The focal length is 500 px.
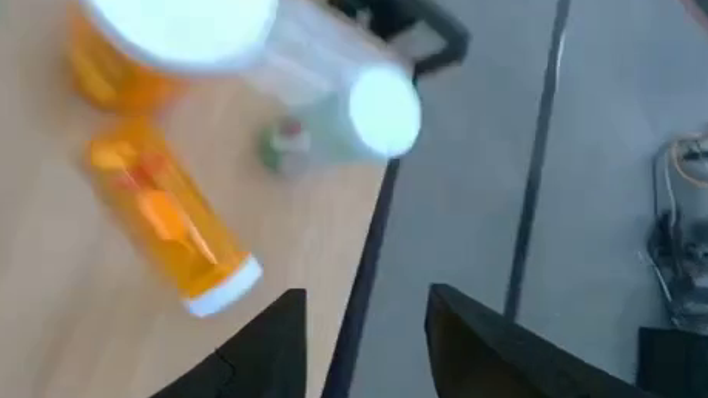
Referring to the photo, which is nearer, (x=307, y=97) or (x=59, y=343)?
(x=59, y=343)

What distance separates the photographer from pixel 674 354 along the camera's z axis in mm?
2266

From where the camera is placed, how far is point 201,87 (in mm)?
170

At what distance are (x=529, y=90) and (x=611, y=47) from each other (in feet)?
2.200

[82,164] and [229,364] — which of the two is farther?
[82,164]

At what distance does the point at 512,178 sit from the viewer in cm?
179.1

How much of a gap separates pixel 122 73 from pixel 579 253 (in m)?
2.133

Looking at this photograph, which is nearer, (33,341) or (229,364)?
(229,364)

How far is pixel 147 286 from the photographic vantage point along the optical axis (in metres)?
0.154

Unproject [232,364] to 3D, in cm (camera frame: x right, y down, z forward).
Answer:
(-1.7, 2.3, 6.7)

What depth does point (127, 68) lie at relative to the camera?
0.416 feet

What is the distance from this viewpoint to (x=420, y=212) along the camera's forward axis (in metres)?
1.511

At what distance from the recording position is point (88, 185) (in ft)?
0.481

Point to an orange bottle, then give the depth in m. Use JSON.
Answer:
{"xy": [167, 221], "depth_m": 0.155}

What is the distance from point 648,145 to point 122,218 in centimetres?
270.7

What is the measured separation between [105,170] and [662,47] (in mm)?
2978

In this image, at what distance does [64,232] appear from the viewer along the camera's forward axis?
141 millimetres

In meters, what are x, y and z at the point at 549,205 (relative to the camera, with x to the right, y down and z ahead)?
(0.730, 0.029, 1.921)
